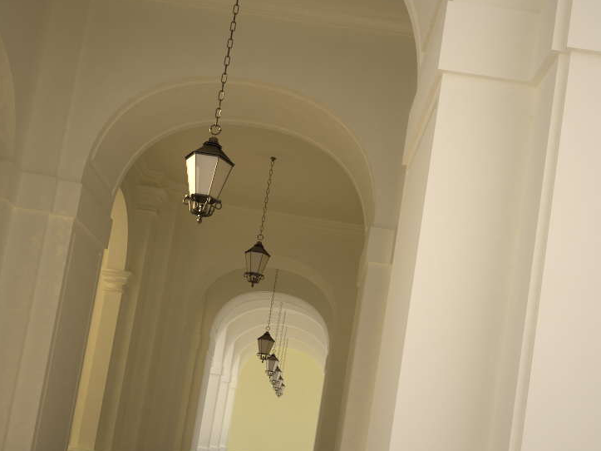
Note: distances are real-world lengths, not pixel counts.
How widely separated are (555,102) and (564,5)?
0.53m

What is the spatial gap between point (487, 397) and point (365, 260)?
499 centimetres

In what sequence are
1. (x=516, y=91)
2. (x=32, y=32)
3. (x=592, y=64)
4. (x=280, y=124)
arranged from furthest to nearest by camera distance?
(x=280, y=124) → (x=32, y=32) → (x=516, y=91) → (x=592, y=64)

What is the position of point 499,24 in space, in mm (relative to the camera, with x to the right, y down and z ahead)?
(1152, -1137, 4566)

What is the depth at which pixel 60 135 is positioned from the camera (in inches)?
361

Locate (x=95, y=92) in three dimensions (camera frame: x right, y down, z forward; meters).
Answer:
(-2.53, -1.59, 9.43)

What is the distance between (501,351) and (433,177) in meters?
1.07

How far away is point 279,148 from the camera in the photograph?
14005mm

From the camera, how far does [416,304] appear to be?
412 cm

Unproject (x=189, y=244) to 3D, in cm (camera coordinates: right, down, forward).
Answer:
(-265, 46, 1769)

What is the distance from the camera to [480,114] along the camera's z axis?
4.45 meters

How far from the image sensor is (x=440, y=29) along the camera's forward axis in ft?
15.5

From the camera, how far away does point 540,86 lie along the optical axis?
14.5 feet

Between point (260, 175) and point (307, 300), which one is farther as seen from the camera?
point (307, 300)

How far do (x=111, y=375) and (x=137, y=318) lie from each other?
139 centimetres

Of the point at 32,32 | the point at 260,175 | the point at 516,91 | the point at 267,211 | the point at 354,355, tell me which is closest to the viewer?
the point at 516,91

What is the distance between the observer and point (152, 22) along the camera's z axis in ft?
31.8

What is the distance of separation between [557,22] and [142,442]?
46.4 feet

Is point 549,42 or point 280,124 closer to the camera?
point 549,42

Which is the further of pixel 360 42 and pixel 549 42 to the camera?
pixel 360 42

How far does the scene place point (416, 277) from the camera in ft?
13.7

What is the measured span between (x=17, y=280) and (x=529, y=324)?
6.69m

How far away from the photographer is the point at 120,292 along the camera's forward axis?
15.2 metres
